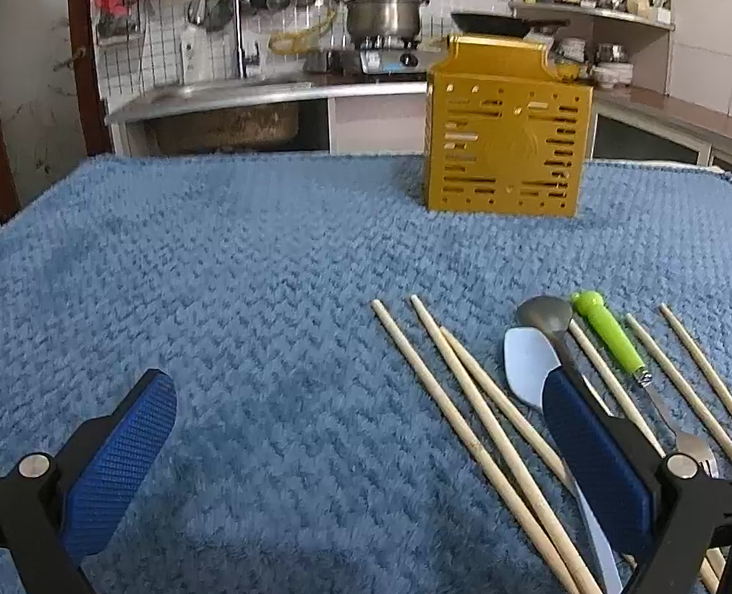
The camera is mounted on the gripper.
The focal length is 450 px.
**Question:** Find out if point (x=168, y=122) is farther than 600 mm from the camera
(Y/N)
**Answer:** Y

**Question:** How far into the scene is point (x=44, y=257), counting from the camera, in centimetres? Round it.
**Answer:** 34 cm

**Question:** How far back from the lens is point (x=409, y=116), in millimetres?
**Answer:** 1246 mm

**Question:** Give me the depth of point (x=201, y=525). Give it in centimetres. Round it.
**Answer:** 16 cm

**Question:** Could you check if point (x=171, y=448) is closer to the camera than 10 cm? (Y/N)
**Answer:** N

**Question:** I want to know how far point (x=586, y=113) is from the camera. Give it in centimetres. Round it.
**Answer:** 35 cm

